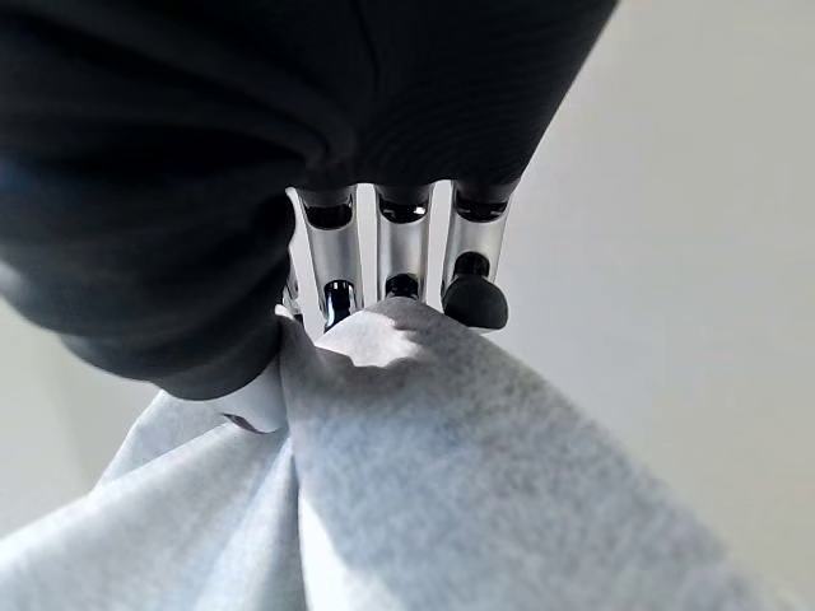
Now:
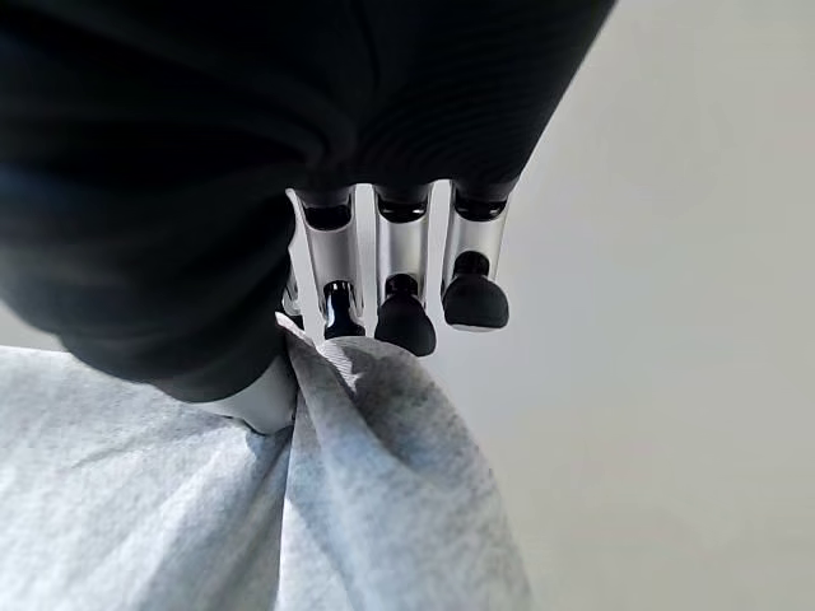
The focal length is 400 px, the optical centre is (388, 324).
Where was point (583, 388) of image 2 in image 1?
[678, 432]
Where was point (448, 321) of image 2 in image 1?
moved
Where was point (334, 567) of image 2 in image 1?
out of view
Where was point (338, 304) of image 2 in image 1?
on the gripper
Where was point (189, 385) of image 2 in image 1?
on the gripper
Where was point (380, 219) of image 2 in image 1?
on the gripper
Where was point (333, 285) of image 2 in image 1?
on the gripper
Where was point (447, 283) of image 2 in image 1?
on the gripper
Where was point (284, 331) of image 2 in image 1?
on the gripper
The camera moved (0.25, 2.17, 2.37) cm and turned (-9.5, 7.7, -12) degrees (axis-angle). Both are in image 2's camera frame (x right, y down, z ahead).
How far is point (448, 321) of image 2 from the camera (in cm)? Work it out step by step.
In image 1: it moved, so can't triangulate
Depth ≈ 13.6 cm
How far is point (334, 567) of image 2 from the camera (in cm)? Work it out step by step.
In image 1: out of view, so can't triangulate
Depth ≈ 10.7 cm
